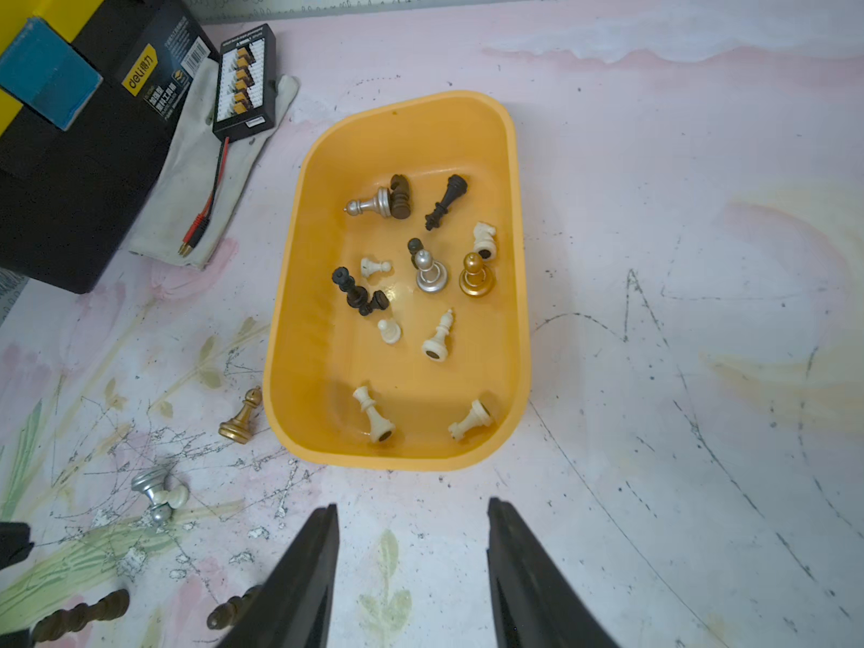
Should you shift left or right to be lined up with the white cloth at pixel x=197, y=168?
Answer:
left
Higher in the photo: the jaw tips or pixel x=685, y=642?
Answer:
the jaw tips
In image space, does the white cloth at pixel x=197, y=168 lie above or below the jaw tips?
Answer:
above
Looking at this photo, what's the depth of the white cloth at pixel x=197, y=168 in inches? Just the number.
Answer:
16.0
